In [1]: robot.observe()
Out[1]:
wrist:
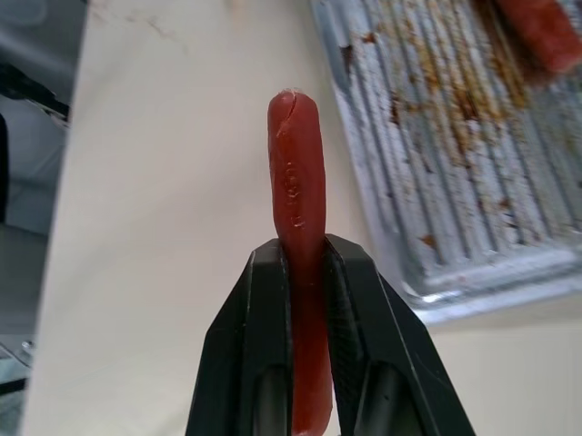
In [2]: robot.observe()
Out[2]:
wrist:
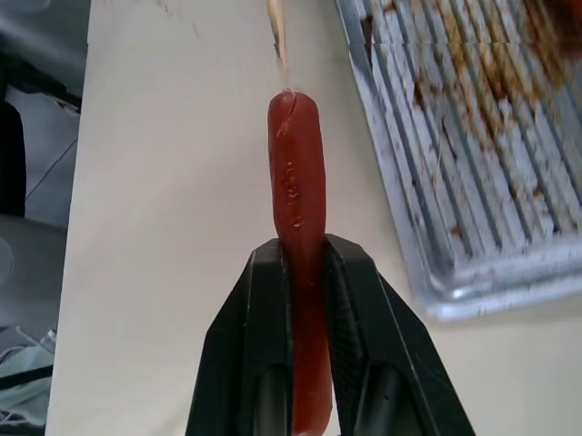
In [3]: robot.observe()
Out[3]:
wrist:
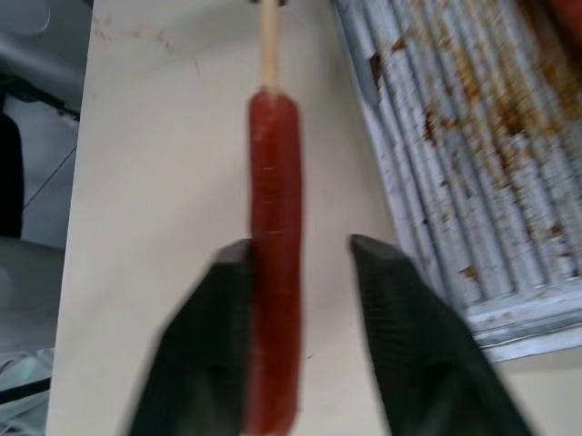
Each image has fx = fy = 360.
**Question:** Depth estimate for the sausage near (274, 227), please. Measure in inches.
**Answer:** Close to 3.6 inches.

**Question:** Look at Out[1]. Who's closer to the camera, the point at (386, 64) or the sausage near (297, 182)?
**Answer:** The sausage near (297, 182) sits closer.

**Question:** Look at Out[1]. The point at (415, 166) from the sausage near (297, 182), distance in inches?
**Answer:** It's about 4.0 inches.

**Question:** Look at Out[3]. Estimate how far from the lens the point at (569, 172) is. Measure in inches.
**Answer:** It's 5.9 inches away.

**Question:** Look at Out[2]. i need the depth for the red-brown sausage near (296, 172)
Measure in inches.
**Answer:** That's 3.4 inches.

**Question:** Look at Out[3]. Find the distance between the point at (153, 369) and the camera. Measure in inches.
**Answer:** The camera is 2.4 inches from the point at (153, 369).

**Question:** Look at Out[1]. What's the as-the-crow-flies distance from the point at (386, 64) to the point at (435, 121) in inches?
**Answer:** Around 1.5 inches, point to point.

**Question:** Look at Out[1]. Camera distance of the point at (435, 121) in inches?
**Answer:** It's roughly 6.8 inches from the lens.

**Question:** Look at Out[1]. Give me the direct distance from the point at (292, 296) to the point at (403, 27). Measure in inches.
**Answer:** roughly 6.3 inches

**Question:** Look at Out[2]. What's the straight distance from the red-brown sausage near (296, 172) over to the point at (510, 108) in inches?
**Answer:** 5.1 inches

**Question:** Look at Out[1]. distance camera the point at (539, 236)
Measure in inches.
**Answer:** Estimated at 6.4 inches.

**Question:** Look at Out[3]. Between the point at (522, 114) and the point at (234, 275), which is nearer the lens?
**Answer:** It looks like the point at (234, 275) is nearer.

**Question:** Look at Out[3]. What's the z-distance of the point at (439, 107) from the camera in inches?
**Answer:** Around 6.1 inches.

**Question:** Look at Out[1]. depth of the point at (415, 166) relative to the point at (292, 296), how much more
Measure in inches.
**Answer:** It's 3.2 inches deeper.

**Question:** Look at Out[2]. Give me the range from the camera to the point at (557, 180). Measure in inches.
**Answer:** Around 6.1 inches.

